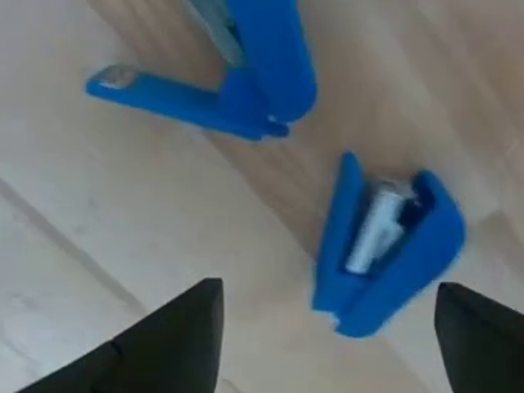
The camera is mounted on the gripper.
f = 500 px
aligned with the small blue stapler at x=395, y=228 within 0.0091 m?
no
